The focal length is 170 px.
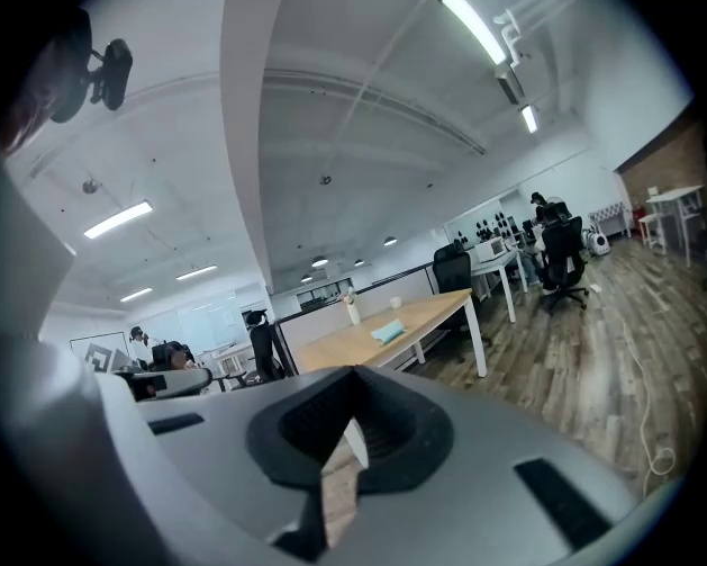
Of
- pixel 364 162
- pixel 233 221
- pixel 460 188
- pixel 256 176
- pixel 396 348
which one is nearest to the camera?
pixel 396 348

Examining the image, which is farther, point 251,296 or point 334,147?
point 251,296

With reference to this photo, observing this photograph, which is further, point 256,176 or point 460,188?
point 460,188

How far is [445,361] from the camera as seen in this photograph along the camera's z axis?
154.1 centimetres

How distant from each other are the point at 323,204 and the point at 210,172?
8.861 ft

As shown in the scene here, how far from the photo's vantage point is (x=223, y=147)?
167.0cm

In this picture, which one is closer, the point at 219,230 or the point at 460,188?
the point at 219,230

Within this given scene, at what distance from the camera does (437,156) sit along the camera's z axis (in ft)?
11.417

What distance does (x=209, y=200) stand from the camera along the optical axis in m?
2.546

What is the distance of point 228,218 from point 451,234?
7.806m

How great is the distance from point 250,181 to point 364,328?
147.6 centimetres

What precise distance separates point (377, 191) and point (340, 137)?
7.466 feet

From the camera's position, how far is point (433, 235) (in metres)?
6.133

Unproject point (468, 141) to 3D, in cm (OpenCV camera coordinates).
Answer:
(269.6, -332.4, 279.6)

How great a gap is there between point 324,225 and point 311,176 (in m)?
2.213

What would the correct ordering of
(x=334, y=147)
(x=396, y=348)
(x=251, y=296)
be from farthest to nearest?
(x=251, y=296) > (x=334, y=147) > (x=396, y=348)

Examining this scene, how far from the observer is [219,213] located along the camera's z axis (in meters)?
3.032

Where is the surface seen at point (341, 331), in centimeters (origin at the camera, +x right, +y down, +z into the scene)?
(-10.3, 40.1, 137.1)

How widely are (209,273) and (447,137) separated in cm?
766.3

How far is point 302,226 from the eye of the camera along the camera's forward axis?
4879mm

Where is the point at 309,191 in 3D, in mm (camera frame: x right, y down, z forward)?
(-1009, -2093, 3546)

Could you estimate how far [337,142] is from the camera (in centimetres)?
241.4

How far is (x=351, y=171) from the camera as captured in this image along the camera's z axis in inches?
130.75
